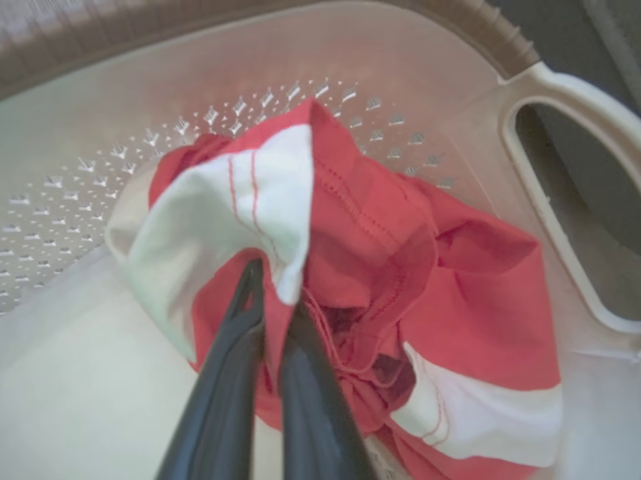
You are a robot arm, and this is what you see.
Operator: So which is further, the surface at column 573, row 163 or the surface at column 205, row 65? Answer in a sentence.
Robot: Between the surface at column 205, row 65 and the surface at column 573, row 163, the one that lies farther from the camera is the surface at column 573, row 163.
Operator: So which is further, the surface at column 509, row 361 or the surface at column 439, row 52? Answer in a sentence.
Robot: Between the surface at column 439, row 52 and the surface at column 509, row 361, the one that lies farther from the camera is the surface at column 509, row 361.
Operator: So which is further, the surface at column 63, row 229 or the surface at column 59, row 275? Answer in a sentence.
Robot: Between the surface at column 59, row 275 and the surface at column 63, row 229, the one that lies farther from the camera is the surface at column 59, row 275.
